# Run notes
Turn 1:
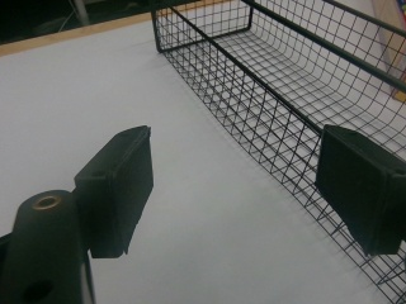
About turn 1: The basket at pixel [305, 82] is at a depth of 0.32 meters.
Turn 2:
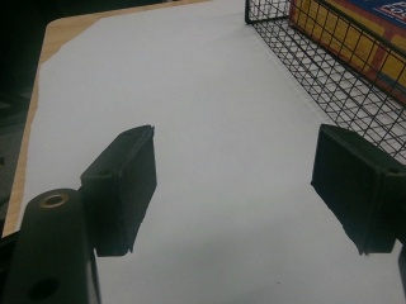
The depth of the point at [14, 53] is 1.24 meters.
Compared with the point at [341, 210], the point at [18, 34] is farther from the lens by 1.13 meters.
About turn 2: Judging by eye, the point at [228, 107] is 0.24 meters from the camera.
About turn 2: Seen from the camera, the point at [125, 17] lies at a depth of 0.39 meters.
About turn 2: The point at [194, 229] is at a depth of 0.16 meters.
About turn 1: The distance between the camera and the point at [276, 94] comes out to 0.18 meters.
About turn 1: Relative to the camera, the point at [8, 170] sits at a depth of 0.24 meters.
